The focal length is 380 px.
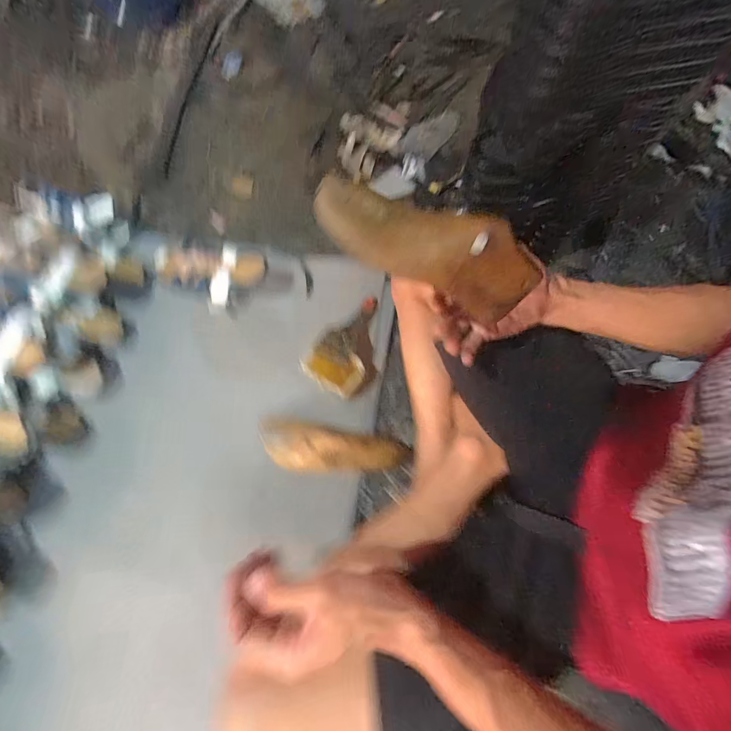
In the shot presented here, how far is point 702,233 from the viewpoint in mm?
727

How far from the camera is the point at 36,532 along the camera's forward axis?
1.830 feet

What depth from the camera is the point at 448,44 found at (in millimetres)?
1016

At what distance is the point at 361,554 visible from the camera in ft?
1.46

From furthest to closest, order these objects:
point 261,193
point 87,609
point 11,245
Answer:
point 261,193, point 11,245, point 87,609

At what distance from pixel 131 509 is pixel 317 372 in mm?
393

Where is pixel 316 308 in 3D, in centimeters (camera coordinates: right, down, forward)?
(-9.4, -11.1, 73.3)

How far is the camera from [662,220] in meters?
0.75

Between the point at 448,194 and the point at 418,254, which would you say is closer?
the point at 418,254

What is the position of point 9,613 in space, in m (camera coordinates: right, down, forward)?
(-0.485, 0.338, 0.514)

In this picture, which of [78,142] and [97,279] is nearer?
[97,279]

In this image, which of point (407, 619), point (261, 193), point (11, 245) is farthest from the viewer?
point (261, 193)

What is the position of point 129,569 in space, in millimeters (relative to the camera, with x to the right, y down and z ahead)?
(-375, 323, 598)

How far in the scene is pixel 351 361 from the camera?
631 mm

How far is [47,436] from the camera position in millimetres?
602

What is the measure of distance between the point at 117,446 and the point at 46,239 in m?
0.40

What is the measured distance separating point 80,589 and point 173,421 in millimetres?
290

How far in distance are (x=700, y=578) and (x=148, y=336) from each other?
2.723ft

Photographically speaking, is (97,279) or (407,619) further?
(97,279)

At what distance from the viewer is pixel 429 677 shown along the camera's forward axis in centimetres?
27.9

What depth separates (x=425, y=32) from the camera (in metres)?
0.96

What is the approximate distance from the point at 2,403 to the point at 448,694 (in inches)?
27.64

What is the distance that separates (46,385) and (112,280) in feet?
0.71
